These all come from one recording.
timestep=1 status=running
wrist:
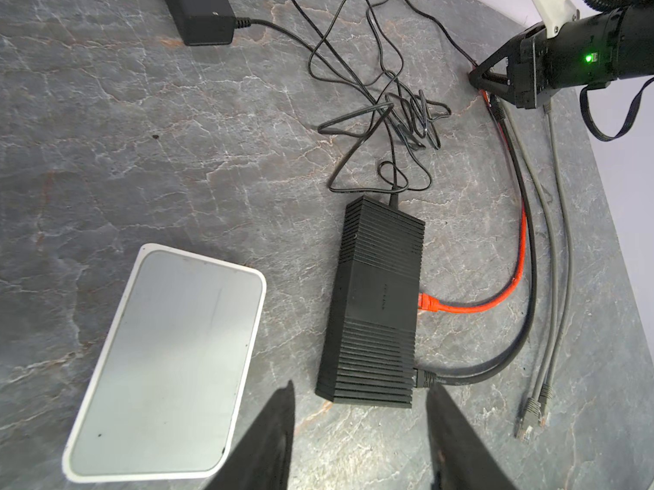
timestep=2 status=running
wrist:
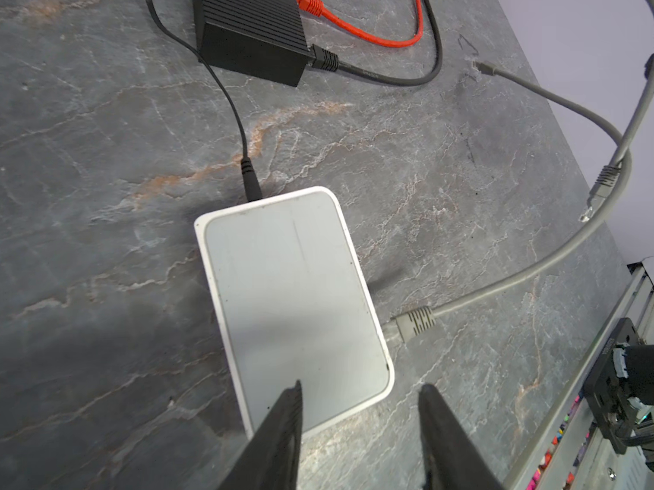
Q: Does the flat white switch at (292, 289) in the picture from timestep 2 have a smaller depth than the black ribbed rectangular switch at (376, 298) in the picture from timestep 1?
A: yep
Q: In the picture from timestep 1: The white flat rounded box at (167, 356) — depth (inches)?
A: about 6.0 inches
